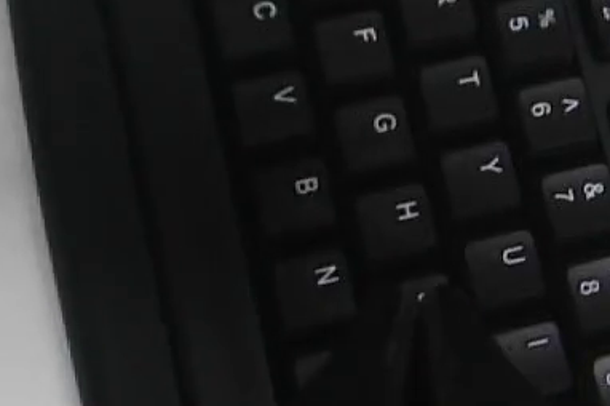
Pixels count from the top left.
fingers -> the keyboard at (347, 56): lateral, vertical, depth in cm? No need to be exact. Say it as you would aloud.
left by one centimetre / up by four centimetres / forward by six centimetres
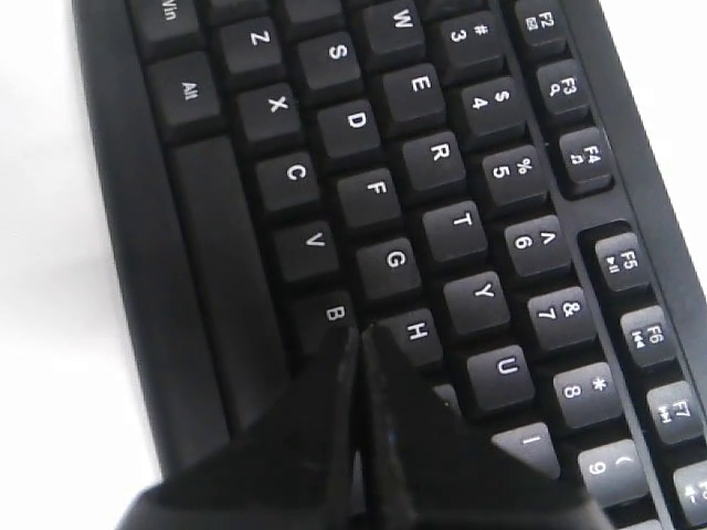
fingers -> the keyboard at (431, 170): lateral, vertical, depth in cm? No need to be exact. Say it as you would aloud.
right by two centimetres / up by four centimetres / forward by four centimetres
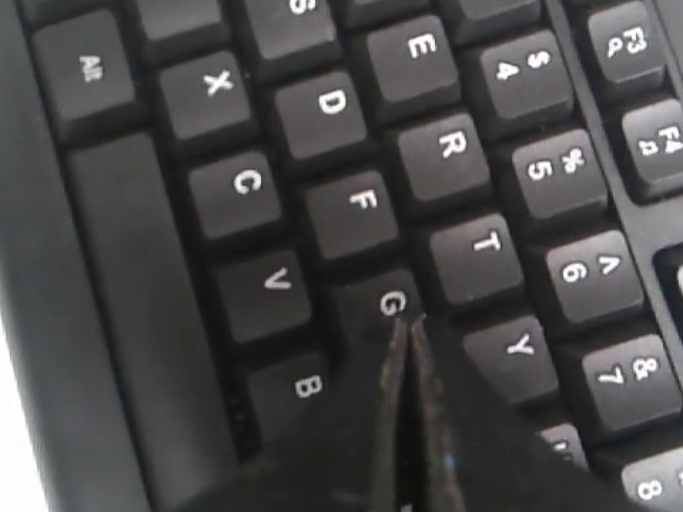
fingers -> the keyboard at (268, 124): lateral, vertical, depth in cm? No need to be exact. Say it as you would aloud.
left by three centimetres / up by four centimetres / forward by three centimetres
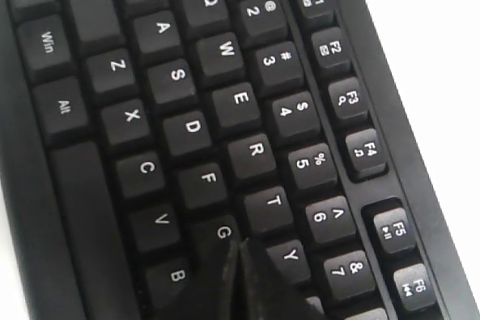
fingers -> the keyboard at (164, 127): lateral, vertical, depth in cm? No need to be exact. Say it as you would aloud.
left by two centimetres / up by four centimetres / forward by three centimetres
